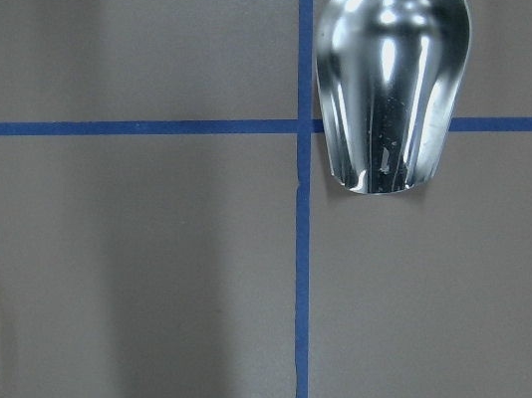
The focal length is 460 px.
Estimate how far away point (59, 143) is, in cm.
34.9
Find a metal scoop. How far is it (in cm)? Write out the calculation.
Pixel: (390, 76)
Edges: (317, 90), (459, 90)
Size in pixels = 459 - 317 = 142 px
Real size ≈ 9.2 cm
Distance = focal length × real size / size in pixels = 460 × 9.2 / 142 = 29.8 cm
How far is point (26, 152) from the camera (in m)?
0.351
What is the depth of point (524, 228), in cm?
32.9
